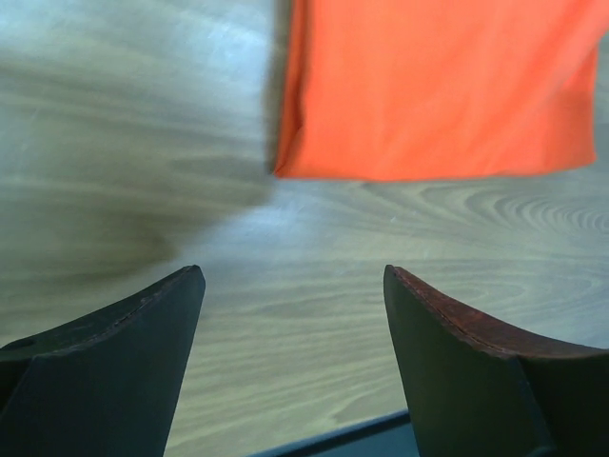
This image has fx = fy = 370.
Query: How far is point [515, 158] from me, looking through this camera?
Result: 0.221m
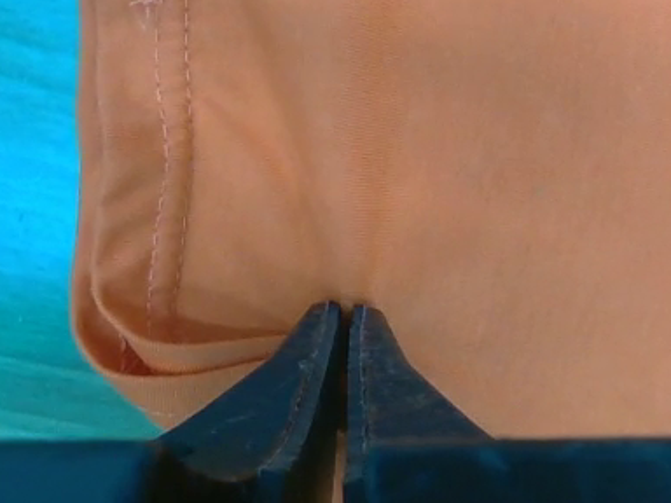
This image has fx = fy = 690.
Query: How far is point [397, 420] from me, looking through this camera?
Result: 0.086m
